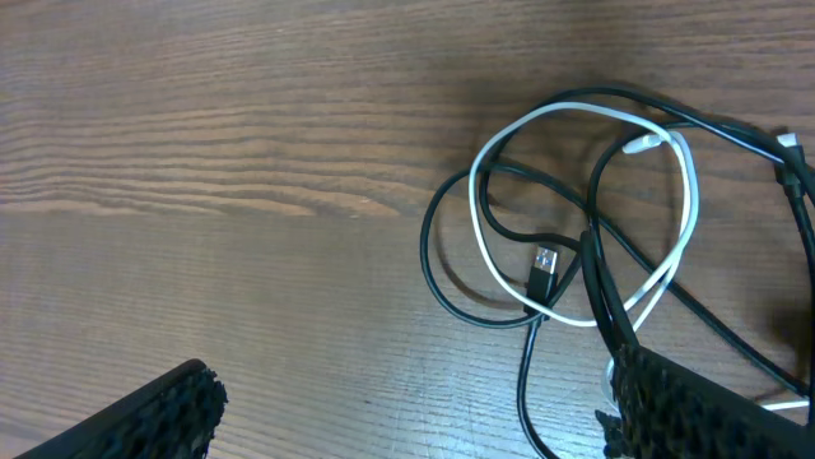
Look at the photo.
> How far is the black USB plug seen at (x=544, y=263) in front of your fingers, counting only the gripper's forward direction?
13.3 cm
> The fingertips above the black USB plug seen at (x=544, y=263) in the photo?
No
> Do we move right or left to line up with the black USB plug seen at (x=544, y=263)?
Right
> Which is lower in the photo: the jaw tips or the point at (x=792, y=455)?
The point at (x=792, y=455)
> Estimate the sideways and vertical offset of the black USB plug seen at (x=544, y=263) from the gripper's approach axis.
Right 7.7 cm, down 4.8 cm
